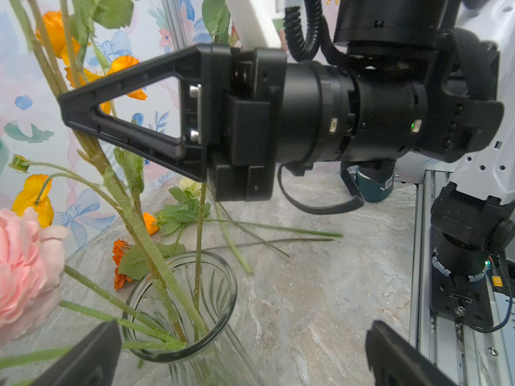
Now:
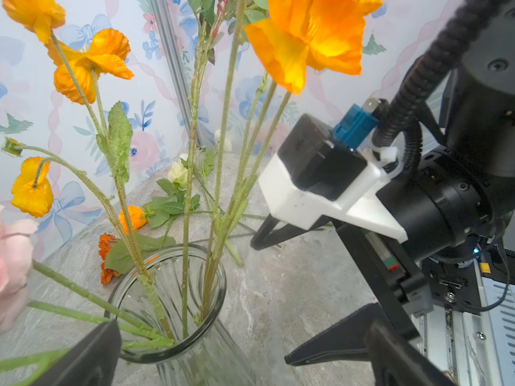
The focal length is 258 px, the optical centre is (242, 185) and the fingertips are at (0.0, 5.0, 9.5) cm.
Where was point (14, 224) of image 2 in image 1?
[48, 229]
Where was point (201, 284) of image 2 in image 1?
[212, 290]
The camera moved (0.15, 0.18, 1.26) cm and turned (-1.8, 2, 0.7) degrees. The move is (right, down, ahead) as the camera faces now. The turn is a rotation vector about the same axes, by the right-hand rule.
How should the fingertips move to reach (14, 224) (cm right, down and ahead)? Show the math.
Same point in image 1: (48, 229)
Lens distortion: small
Corrected for the turn = (48, 229) rotated by (1.8, -2, -0.7) degrees = (35, 224)
Shift in x = 35 - 14 = 21 px
Pixels from centre = 35 - 242 = -207 px
Depth = (focal length · move right - pixels from centre · move ahead) / shift = (258 · 0.15 - (-207) · 1.26) / 21 = (38.7 - (-260.82)) / 21 = 299.52 / 21 = 14.3 cm
Right of the camera ≈ -12.7 cm
Down from the camera ≈ 2.0 cm
From the fingertips = (right, down, depth) - fingertips = (-12.7, 2.0, 14.3) - (0.0, 5.0, 9.5) = (-12.7, -3.0, 4.8) cm
If I closed now, would that point be between the fingertips? no
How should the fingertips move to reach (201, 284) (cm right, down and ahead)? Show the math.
Same point in image 1: (212, 290)
Lens distortion: small
Corrected for the turn = (212, 290) rotated by (1.8, -2, -0.7) degrees = (204, 282)
Shift in x = 204 - 201 = 3 px, too small to triangulate
Depth ≈ 22.7 cm
Right of the camera ≈ -3.7 cm
Down from the camera ≈ 8.2 cm
From the fingertips = (right, down, depth) - fingertips = (-3.7, 8.2, 22.7) - (0.0, 5.0, 9.5) = (-3.7, 3.2, 13.2) cm
If I closed now, would that point be between the fingertips? no
